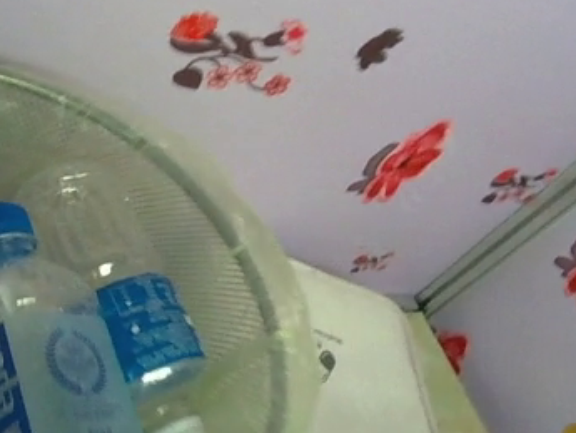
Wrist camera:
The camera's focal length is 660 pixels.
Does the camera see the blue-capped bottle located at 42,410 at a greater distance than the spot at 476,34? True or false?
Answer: false
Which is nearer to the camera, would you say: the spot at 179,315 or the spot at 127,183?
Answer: the spot at 179,315
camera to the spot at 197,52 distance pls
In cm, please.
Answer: 46.4cm
